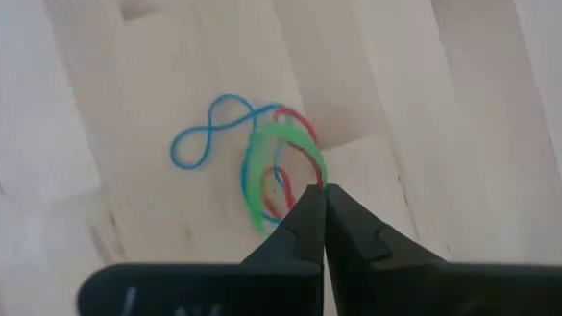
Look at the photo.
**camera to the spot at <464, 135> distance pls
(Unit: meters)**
0.194 meters.

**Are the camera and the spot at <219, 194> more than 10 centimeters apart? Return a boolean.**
True

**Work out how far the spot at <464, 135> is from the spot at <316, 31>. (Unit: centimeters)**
11.4 centimeters.

